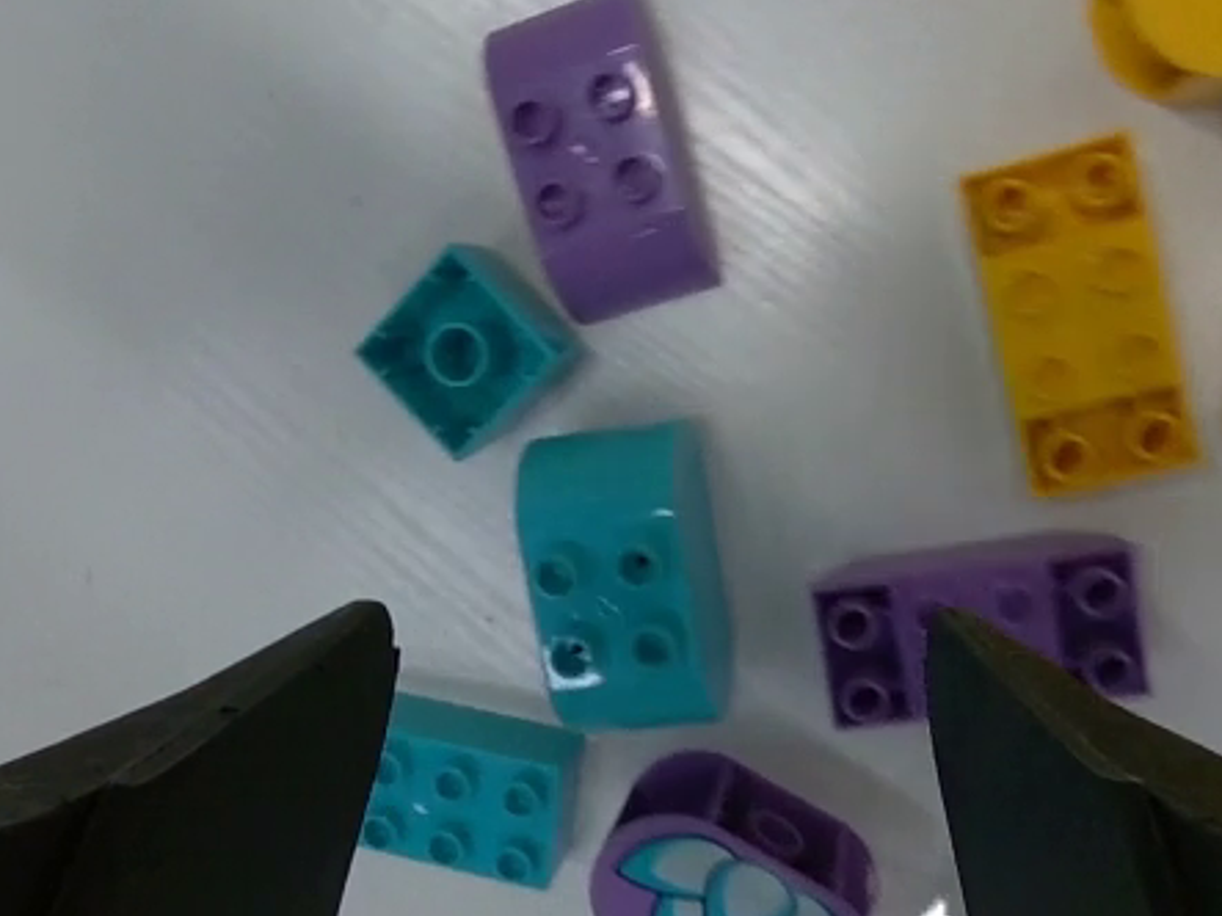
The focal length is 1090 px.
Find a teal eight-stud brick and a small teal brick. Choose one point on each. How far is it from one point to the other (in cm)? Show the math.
Teal eight-stud brick: at (473, 793), depth ~ 24.0 cm
Small teal brick: at (473, 346), depth ~ 22.3 cm
Difference across the image ~ 9.7 cm
Depth difference = 24.0 - 22.3 = 1.7 cm
Distance = sqrt(difference across the image**2 + depth difference**2) = sqrt(9.7**2 + 1.7**2) = 9.8 cm
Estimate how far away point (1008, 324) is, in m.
0.203
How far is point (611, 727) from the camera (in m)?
0.218
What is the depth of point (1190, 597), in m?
0.224
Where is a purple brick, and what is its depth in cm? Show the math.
Location: (577, 75)
Opposite edges: (555, 8), (644, 304)
Apparent size = sqrt((644 - 555)**2 + (304 - 8)**2) = 309 px
True size ~ 6.1 cm
Depth = focal length * true size / apparent size = 1090 * 6.1 / 309 = 21.5 cm
